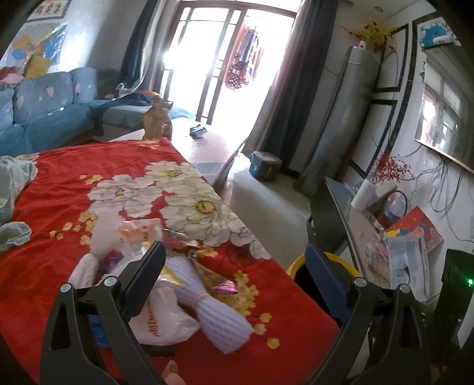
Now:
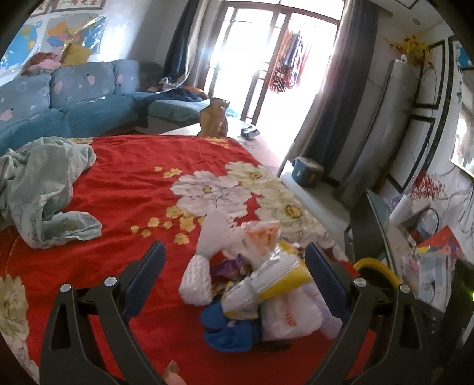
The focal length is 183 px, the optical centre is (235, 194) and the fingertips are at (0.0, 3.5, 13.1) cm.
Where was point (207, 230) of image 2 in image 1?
[98, 231]
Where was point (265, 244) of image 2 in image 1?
[136, 241]
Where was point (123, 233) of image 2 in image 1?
[44, 237]
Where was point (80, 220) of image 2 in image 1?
[17, 228]
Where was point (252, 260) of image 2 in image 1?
[126, 258]
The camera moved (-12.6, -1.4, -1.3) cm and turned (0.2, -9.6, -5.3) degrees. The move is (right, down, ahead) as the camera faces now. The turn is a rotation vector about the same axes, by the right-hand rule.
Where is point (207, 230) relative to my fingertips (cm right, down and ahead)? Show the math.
In image 1: (98, 231)
Lens distortion: too large to triangulate
Depth by eye ≈ 24.8 cm
Right of the camera ≈ -3.9 cm
Down from the camera ≈ 5.0 cm
Offset = (right, down, depth) - fingertips = (-3.9, 5.0, 24.8) - (0.0, 3.5, 13.1) = (-3.9, 1.5, 11.7) cm
Between the fingers? no
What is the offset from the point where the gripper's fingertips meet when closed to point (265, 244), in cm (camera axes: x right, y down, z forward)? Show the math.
In image 1: (136, 241)
Lens distortion: too large to triangulate
Depth by eye ≈ 22.1 cm
Right of the camera ≈ 3.7 cm
Down from the camera ≈ 6.3 cm
Offset = (right, down, depth) - fingertips = (3.7, 6.3, 22.1) - (0.0, 3.5, 13.1) = (3.7, 2.8, 9.0) cm
Between the fingers? no
